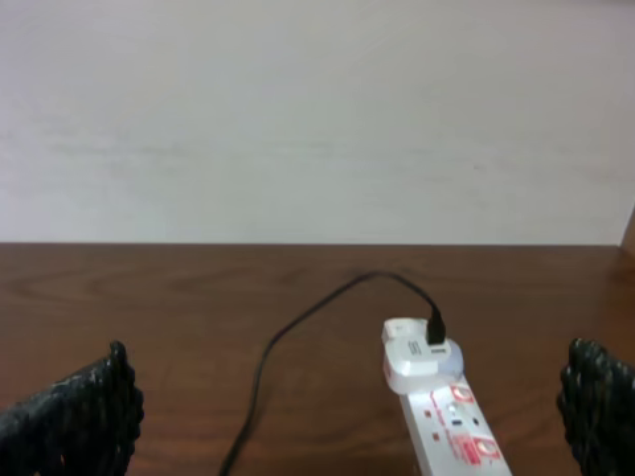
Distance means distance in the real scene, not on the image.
The segment joining the spot at column 594, row 329 and the spot at column 296, row 183 has a length of 42.1 cm.
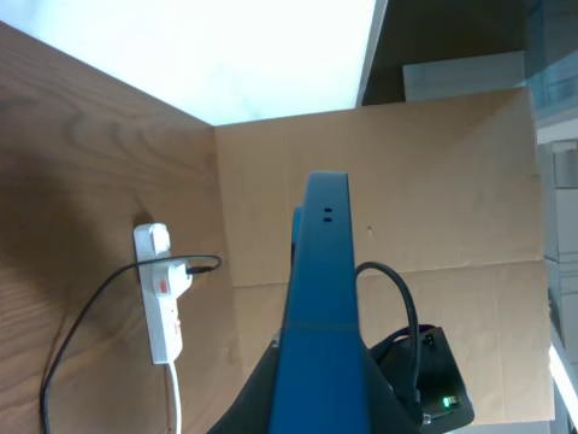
The segment joining the spot at column 562, row 275 and the spot at column 95, row 53 has a length of 333.4 cm.
